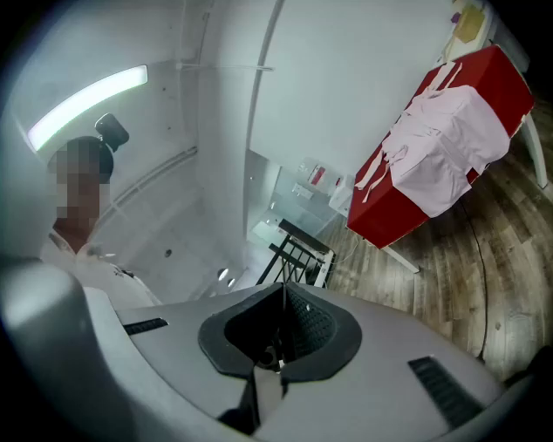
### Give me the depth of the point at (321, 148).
122 cm

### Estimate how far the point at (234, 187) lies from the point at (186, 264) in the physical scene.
339 cm

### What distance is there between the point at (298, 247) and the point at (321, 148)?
180 cm

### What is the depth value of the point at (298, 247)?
251 cm

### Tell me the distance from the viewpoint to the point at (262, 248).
474 cm

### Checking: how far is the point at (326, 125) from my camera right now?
104 cm

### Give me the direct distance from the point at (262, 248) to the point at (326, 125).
427 cm

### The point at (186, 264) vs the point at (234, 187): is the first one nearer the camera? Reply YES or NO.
NO

